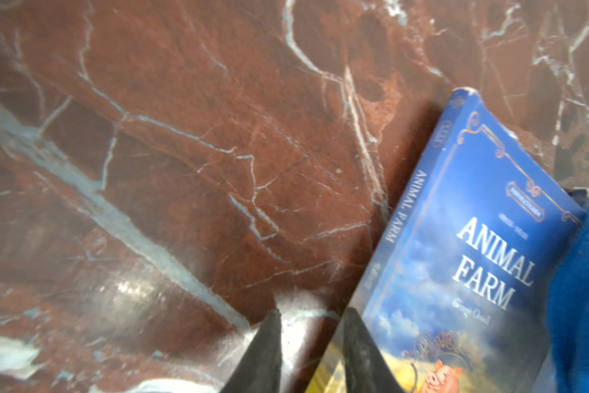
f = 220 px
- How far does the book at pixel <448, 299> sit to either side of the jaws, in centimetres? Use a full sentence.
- Compared with the fingertips, the book at pixel <448, 299> sits off to the side by 7.2 cm to the right.
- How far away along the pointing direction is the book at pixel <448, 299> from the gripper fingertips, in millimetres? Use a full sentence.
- The fingertips would draw level with the book at pixel <448, 299> after a forward move of 18 mm.
